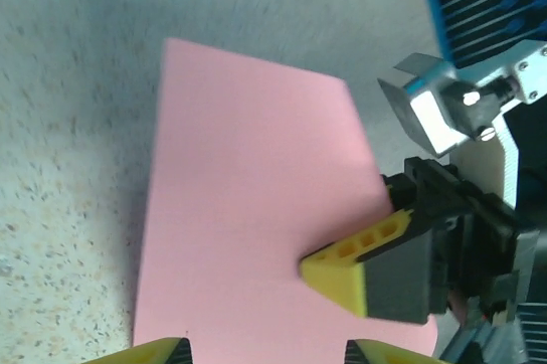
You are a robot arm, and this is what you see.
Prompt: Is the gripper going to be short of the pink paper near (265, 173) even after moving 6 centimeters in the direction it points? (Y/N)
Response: Y

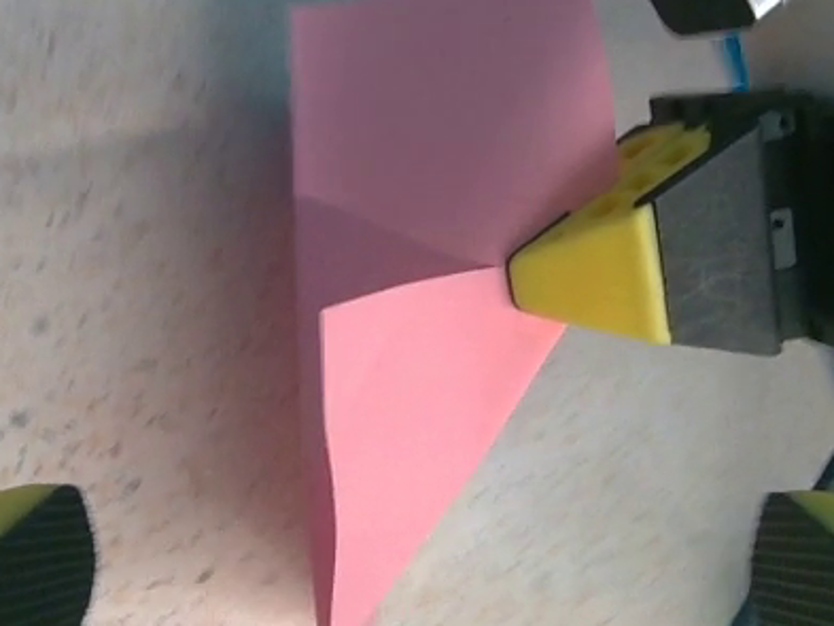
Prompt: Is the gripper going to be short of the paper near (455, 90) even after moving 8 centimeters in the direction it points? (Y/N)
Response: Y

